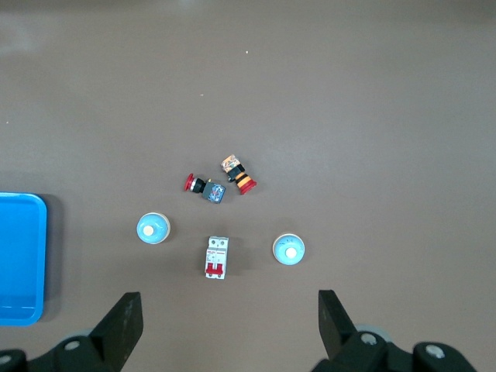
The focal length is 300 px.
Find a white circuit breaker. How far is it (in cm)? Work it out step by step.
Location: (215, 263)
Edge pixels: (214, 278), (218, 236)
Size in the image = √((218 - 214)² + (278 - 236)²) = 42 px
True size ≈ 7.8 cm
Depth = focal length · true size / size in the image = 300 · 7.8 / 42 = 55.7 cm
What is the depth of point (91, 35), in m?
0.612
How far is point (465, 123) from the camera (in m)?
0.619
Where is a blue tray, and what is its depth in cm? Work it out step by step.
Location: (23, 211)
Edge pixels: (23, 194), (23, 325)
Size in the image = 325 - 194 = 131 px
True size ≈ 25.8 cm
Depth = focal length · true size / size in the image = 300 · 25.8 / 131 = 59.1 cm
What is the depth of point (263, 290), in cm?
62.1
